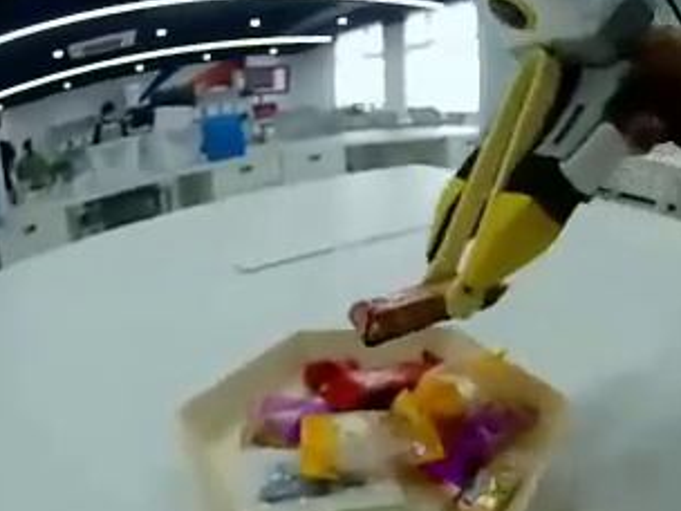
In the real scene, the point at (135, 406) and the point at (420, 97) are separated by 595cm, point to point.
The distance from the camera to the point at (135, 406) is 32cm.
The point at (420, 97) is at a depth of 576cm.
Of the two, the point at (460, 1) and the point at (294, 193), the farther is the point at (460, 1).
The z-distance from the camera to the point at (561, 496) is 20cm.
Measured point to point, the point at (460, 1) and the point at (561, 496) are 602cm apart.
